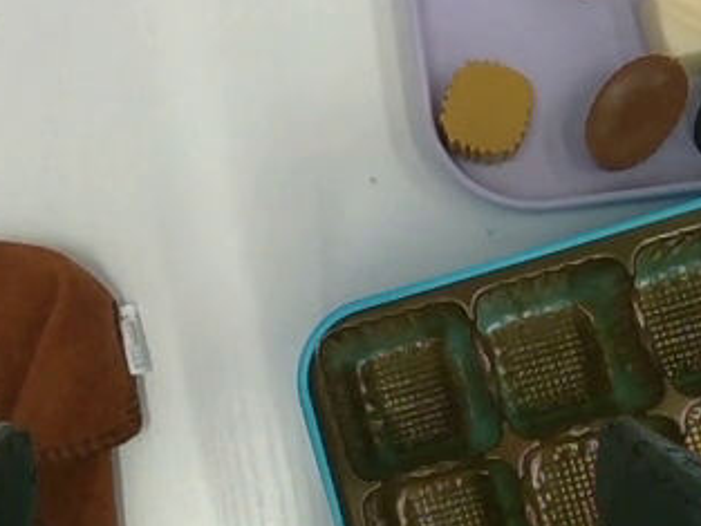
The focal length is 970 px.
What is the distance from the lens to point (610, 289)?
0.272 m

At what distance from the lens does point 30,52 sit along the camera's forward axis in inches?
13.26

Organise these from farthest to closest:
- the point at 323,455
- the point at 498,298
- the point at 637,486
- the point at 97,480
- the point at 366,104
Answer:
the point at 366,104
the point at 97,480
the point at 498,298
the point at 323,455
the point at 637,486

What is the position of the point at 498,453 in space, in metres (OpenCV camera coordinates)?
(0.043, 0.056, 0.280)

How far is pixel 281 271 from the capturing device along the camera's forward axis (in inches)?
12.36

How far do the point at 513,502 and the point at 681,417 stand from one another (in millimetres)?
53

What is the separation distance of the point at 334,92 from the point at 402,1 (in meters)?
0.038

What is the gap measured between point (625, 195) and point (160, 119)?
6.02 inches

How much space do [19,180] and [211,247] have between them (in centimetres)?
7.2

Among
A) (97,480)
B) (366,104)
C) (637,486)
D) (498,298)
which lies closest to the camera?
(637,486)

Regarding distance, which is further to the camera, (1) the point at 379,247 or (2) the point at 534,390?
(1) the point at 379,247

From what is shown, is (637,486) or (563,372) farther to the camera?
(563,372)

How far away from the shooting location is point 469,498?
28.2 centimetres

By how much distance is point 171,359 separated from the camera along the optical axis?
31.3cm

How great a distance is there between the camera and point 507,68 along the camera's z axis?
29.6cm

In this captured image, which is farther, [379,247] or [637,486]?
[379,247]

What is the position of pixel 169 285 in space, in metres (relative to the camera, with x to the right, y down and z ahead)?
(-0.060, 0.008, 0.317)

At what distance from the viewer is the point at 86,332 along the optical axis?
0.988 feet

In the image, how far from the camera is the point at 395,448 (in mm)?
288

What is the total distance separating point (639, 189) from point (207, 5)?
0.155 m

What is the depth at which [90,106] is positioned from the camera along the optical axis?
331 millimetres

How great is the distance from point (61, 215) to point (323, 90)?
9.7cm

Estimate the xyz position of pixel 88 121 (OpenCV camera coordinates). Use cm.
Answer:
(-8.9, -4.8, 33.0)
